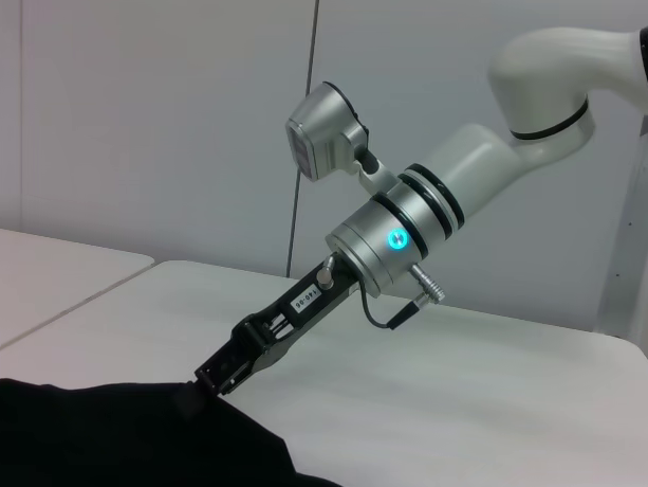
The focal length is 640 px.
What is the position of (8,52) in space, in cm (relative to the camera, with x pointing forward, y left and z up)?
(82.7, 40.2, 24.4)

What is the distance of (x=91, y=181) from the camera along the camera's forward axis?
857mm

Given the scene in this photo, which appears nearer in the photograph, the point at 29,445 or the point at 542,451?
the point at 29,445

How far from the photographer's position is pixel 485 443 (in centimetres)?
48.2

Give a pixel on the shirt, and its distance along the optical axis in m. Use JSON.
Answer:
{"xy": [111, 447], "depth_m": 0.403}

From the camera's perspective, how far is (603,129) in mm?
748

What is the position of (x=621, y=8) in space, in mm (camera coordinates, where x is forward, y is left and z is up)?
(716, -324, 256)

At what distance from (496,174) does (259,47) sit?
438 mm

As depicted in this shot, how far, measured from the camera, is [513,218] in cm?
78.8

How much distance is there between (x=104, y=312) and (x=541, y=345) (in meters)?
0.45

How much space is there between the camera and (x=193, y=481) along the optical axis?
0.38 m

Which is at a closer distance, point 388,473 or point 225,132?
point 388,473

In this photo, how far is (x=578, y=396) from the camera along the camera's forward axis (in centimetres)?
58.0

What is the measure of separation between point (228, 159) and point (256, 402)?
0.40 m

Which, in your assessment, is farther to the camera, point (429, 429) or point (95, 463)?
point (429, 429)

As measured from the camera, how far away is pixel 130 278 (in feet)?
2.46

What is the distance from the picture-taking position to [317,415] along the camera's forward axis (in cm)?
49.1

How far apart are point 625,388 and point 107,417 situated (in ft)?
1.51
